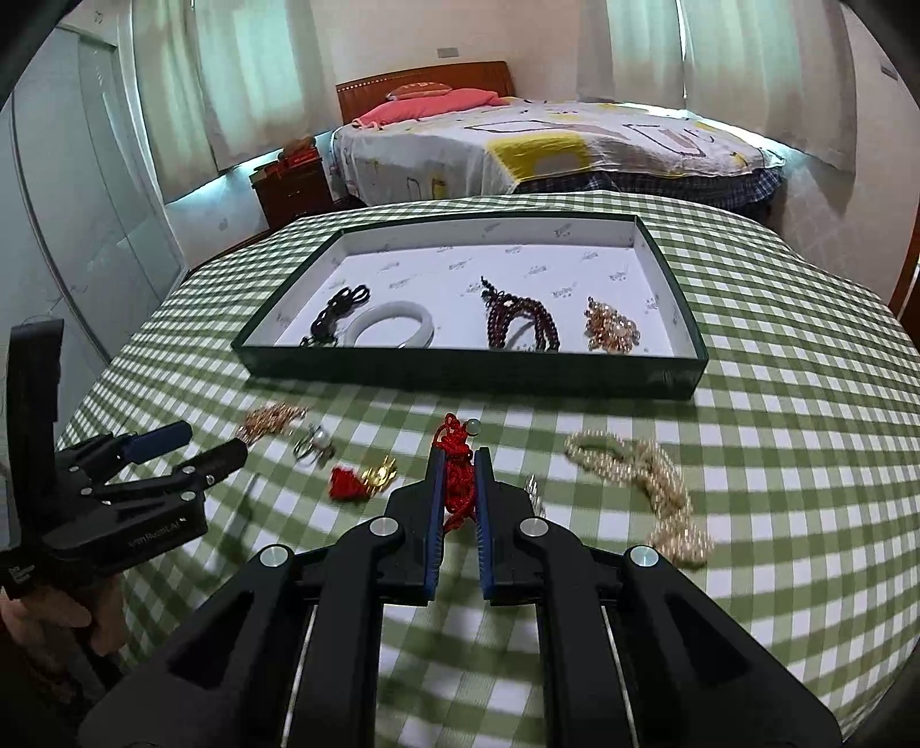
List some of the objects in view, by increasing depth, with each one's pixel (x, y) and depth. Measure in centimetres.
pearl necklace: [674, 535]; 12.5 cm
gold pendant: [376, 480]; 17.6 cm
silver ring: [317, 441]; 19.2 cm
white bangle: [422, 338]; 25.0 cm
black cord bracelet: [322, 329]; 27.1 cm
red pillow: [388, 113]; 167.2 cm
red pillow: [410, 91]; 169.7 cm

